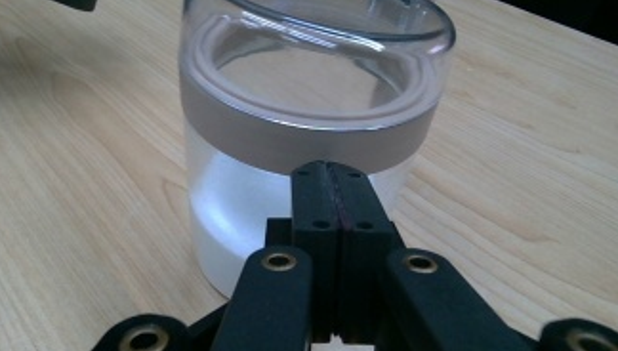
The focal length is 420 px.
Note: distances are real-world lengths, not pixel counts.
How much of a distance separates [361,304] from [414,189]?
0.15 metres

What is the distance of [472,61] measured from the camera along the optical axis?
35.6 centimetres

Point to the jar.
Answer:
(308, 98)

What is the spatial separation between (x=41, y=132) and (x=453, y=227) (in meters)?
0.22

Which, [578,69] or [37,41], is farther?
[578,69]

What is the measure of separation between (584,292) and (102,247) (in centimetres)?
21.5

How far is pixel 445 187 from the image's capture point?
0.23 metres

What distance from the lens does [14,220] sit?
17.5 cm

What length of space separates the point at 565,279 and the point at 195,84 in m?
0.19

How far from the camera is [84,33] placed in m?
0.30

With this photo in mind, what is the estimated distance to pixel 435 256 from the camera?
0.249ft

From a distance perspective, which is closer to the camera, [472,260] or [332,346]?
[332,346]

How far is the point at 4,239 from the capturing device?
167mm

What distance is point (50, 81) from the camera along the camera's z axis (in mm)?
254

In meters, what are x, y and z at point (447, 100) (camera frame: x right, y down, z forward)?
(0.099, -0.054, 0.303)

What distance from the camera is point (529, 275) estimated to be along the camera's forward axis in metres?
0.19

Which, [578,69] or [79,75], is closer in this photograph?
[79,75]

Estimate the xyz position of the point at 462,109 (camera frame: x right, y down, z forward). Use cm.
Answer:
(10.7, -4.6, 29.6)
